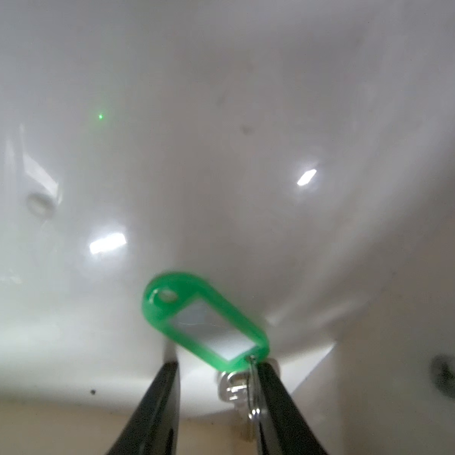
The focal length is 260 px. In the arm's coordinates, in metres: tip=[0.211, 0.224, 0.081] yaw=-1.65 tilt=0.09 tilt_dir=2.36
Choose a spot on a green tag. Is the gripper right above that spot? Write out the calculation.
Green tag: at (220, 346)
Spot straight below the gripper: (224, 374)
Gap right in the picture ≈ -0.001 m
Gap up in the picture ≈ 0.015 m
Picture right, in the arm's axes = (cos(yaw), sin(yaw)) = (cos(-1.65), sin(-1.65)) = (-0.079, -0.997)
Picture up, in the arm's axes = (-sin(yaw), cos(yaw)) = (0.997, -0.079)
Move = gap right * picture right + gap up * picture up = -0.001 * (-0.079, -0.997) + 0.015 * (0.997, -0.079) = (0.015, 0.000) m
New position = tip + move = (0.211, 0.224) + (0.015, 0.000) = (0.226, 0.224) m
Length of the move = sqrt(0.015^2 + 0.000^2) = 0.015 m
Lined up (within 0.02 m)? 0.015 < 0.02, so yes
